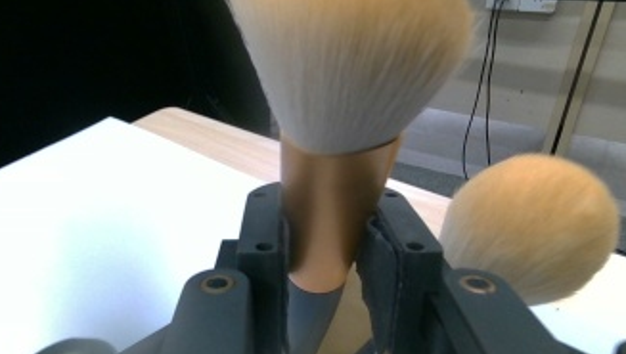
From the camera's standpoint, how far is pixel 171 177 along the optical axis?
1.489ft

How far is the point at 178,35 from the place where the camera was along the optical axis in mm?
1388

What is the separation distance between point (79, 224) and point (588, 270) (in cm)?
41.1

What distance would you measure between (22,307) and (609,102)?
4.547 feet

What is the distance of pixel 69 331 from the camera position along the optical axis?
0.950ft

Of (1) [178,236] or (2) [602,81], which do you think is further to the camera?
(2) [602,81]

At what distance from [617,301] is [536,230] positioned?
26.1 centimetres

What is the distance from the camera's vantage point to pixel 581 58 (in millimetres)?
1169

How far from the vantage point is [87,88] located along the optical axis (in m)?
1.165

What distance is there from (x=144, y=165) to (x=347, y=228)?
1.444 feet

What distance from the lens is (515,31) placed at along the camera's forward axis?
1.213 metres

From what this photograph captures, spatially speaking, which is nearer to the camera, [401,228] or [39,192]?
[401,228]

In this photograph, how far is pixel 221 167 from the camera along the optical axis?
46.6 cm

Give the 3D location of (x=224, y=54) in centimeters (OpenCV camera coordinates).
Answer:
(-29.0, -40.0, 135.9)

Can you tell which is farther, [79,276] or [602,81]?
[602,81]

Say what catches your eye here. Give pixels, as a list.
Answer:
- brush (343, 69)

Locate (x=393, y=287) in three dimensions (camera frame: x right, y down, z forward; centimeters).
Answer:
(1.5, 2.1, 7.8)

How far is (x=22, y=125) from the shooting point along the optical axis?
1.046 meters
